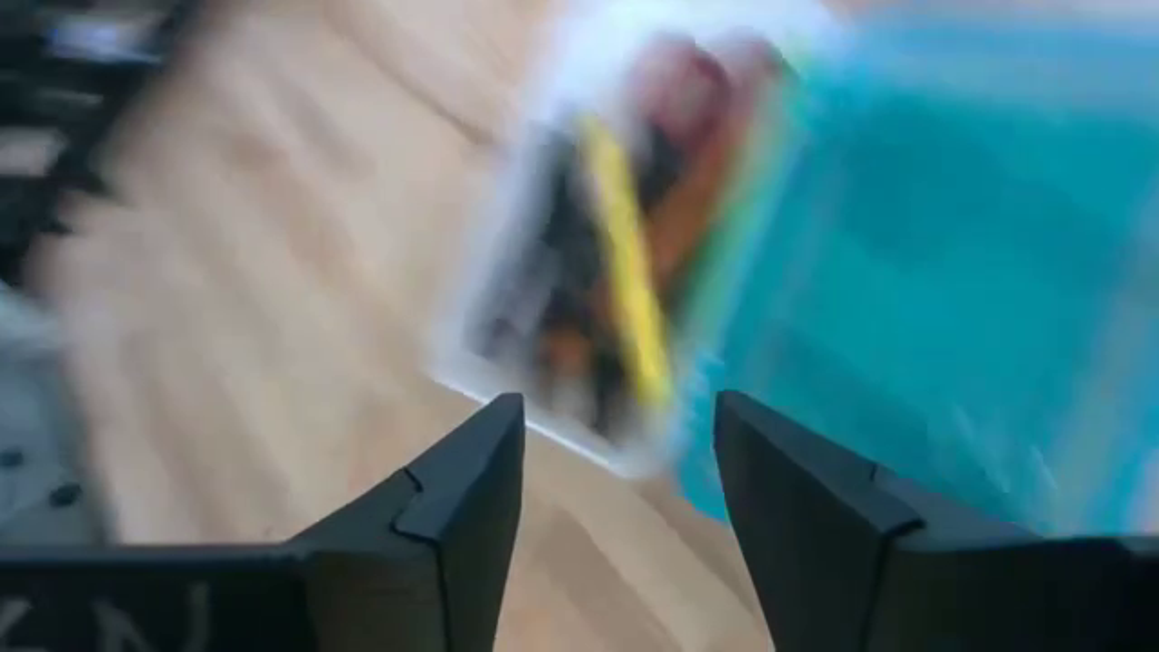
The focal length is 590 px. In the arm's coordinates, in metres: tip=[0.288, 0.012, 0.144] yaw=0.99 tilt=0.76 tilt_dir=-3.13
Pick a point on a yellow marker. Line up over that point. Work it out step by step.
Yellow marker: pixel (609, 169)
Going straight down, the gripper lands at: (778, 451)
Gap right in the image ≈ -0.072 m
Gap up in the image ≈ 0.141 m
Image right, in the arm's axes = (cos(yaw), sin(yaw)) = (cos(0.99), sin(0.99)) = (0.549, 0.836)
Image up, in the arm's axes = (-sin(yaw), cos(yaw)) = (-0.836, 0.549)
Move = gap right × image right + gap up × image up = -0.072 × (0.549, 0.836) + 0.141 × (-0.836, 0.549) = (-0.157, 0.017) m
New position = tip + move = (0.288, 0.012) + (-0.157, 0.017) = (0.131, 0.029) m
Distance to move = √((-0.157)² + 0.017²) = 0.158 m
Lined up to begin with (within 0.02 m)? 0.158 ≥ 0.02, so no
